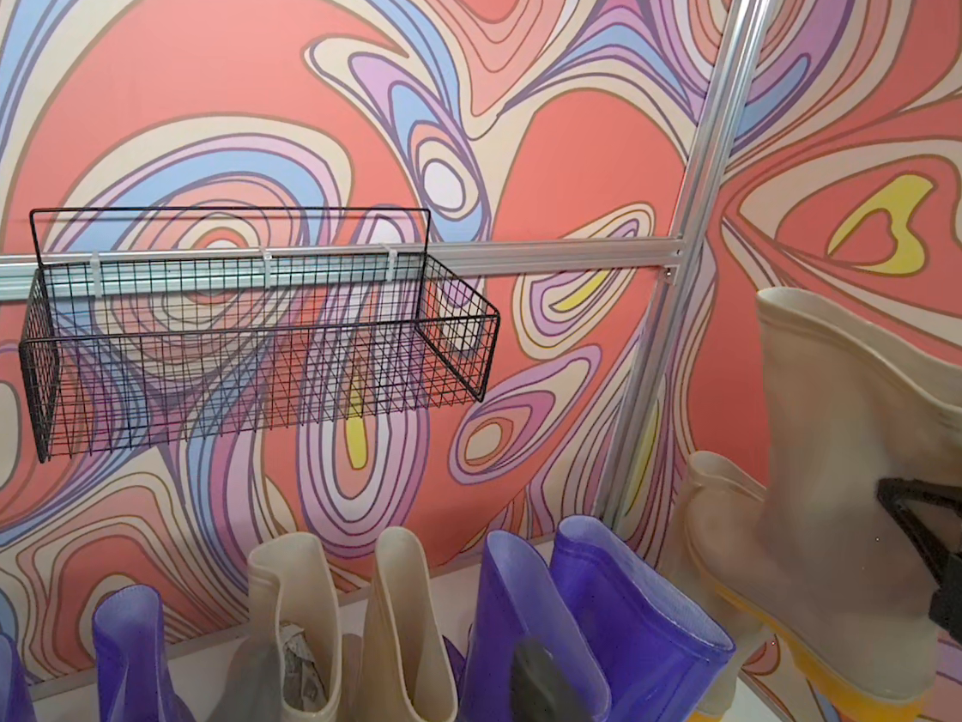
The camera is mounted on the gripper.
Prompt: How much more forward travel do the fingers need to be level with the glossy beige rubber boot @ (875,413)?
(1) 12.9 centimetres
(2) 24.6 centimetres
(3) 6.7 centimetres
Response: 2

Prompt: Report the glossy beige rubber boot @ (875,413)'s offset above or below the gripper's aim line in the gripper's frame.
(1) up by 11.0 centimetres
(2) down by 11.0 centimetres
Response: 2

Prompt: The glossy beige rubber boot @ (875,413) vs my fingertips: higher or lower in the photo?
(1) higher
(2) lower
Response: 1

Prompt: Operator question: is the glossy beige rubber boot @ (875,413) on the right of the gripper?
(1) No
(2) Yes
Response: 2

